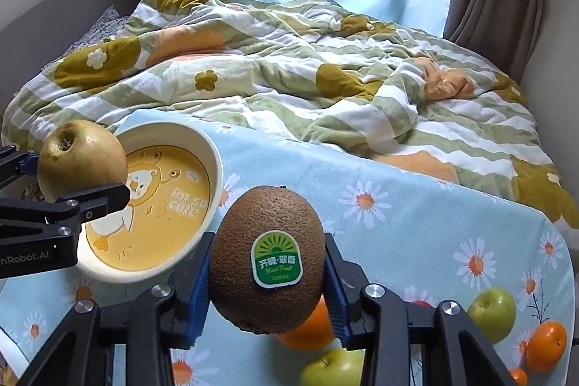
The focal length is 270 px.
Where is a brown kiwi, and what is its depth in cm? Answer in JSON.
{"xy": [254, 308], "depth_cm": 8.6}
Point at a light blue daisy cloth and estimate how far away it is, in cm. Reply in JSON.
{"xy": [427, 237], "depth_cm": 22.8}
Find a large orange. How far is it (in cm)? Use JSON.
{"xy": [313, 335], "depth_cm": 15.4}
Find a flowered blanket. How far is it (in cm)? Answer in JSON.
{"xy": [306, 70], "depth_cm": 64.6}
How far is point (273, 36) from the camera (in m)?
0.795
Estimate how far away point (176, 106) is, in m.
0.687
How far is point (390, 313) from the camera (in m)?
0.064
